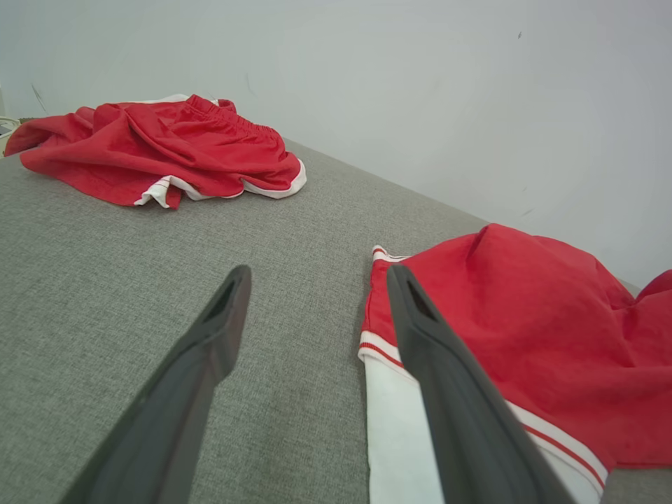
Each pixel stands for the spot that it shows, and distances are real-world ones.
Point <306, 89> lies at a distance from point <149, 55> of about 29 cm.
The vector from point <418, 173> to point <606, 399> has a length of 47 cm.
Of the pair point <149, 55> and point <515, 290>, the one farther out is point <149, 55>.
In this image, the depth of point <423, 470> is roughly 17 cm.
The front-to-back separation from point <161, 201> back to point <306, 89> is 35 cm.
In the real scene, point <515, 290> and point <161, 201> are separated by 25 cm, point to point.
